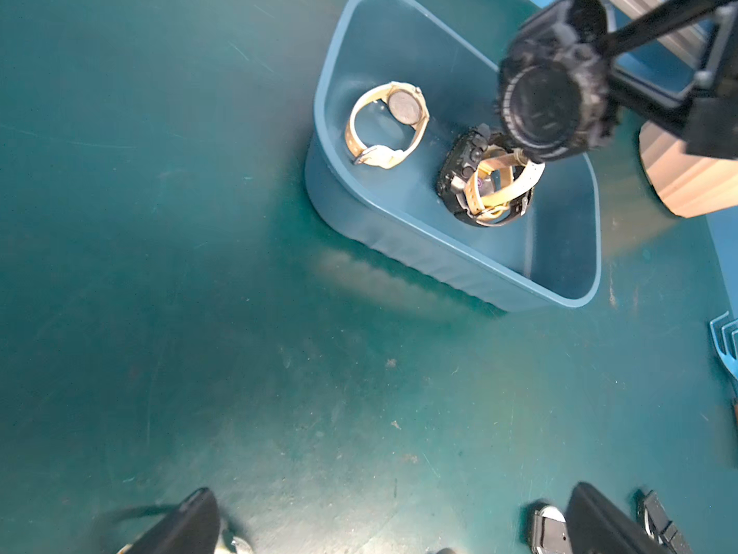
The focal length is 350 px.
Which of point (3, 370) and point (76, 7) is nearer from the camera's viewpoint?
point (3, 370)

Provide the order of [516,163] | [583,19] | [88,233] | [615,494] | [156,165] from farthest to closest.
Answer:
[615,494]
[516,163]
[156,165]
[88,233]
[583,19]

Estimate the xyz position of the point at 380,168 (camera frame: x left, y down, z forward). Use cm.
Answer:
(-1.0, -7.9, 27.6)

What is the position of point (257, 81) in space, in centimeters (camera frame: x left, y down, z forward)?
(7.7, -12.7, 25.3)

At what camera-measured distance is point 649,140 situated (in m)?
0.470

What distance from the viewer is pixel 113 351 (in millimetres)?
181

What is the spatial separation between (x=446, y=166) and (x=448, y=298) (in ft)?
0.334

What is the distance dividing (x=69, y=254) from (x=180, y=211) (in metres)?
0.053

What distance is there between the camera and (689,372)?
0.406m

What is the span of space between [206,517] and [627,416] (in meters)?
0.400

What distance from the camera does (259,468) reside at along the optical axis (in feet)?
0.631

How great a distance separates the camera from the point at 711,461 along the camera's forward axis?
380 millimetres

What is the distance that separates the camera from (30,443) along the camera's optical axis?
6.31 inches

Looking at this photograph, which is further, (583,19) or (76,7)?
(76,7)

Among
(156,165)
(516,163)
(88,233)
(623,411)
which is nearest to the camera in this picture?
(88,233)

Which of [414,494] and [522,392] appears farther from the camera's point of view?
[522,392]

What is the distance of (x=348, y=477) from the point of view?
0.210m

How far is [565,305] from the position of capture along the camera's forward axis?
239 millimetres

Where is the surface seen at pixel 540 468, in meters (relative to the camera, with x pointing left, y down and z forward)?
(-0.140, 0.147, 0.271)

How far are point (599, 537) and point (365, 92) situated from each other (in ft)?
0.964

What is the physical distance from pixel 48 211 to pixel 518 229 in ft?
1.100

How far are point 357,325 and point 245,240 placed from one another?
0.288 feet

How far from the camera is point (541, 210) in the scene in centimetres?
33.0
